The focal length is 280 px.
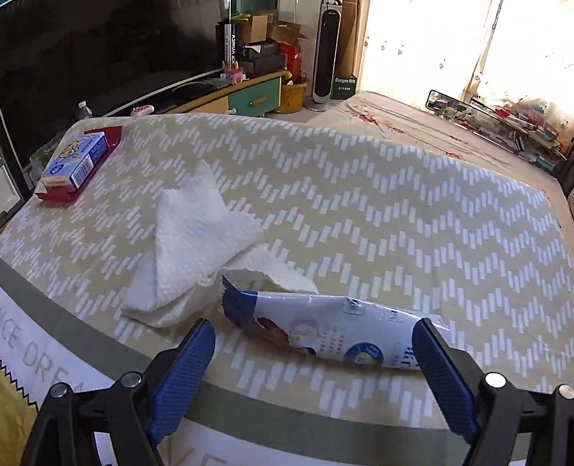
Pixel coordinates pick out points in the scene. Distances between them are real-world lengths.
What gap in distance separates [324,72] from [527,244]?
2232 mm

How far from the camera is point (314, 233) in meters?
0.198

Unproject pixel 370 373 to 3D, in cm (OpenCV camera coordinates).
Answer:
(4.3, 7.3, 13.1)

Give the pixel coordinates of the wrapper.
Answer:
[74,162]

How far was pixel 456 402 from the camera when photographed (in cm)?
6.2

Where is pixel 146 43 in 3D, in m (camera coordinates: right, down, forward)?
(-0.806, -1.058, 1.166)

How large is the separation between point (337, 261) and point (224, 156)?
0.145 metres

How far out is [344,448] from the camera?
103mm

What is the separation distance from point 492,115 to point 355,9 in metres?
1.467

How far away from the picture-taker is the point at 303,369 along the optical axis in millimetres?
132

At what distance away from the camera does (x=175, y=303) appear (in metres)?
0.149

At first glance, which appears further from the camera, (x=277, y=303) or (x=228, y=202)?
(x=228, y=202)

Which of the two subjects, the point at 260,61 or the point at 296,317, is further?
the point at 260,61

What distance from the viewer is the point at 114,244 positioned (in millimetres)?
189

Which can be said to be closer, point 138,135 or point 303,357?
point 303,357

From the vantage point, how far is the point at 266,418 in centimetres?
11.4

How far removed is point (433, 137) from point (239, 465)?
6.113 ft

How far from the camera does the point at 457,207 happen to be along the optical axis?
0.700 feet
